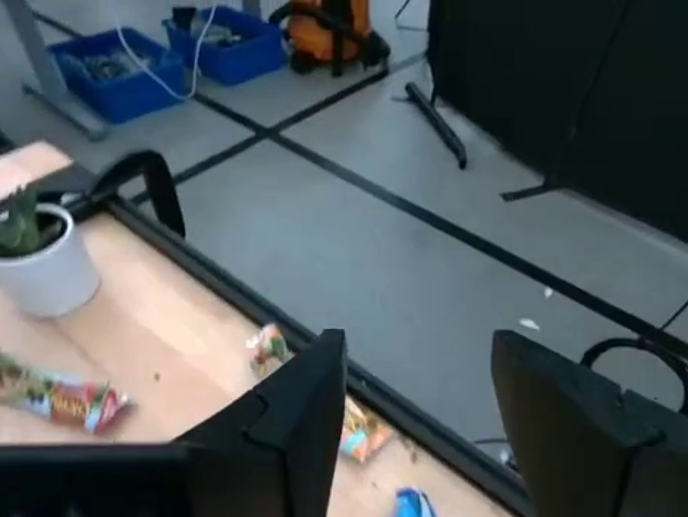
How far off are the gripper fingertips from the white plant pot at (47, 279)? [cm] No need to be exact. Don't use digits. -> forty-two centimetres
